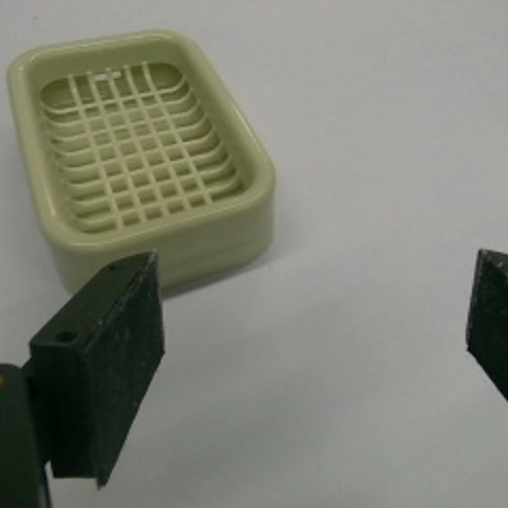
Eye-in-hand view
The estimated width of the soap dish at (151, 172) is 8.2 cm.
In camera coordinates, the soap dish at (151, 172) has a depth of 18.5 cm.
